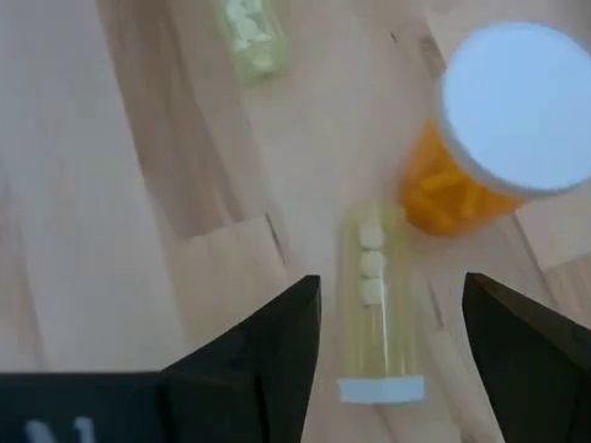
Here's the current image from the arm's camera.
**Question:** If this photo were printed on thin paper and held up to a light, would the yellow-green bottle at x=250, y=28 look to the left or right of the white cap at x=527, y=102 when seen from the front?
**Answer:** left

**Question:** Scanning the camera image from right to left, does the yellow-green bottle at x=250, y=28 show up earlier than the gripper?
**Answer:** no

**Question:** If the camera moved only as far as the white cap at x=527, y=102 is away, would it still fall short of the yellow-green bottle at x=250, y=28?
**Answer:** yes

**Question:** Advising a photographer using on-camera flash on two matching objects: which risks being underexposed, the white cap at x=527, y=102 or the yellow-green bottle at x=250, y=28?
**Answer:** the yellow-green bottle

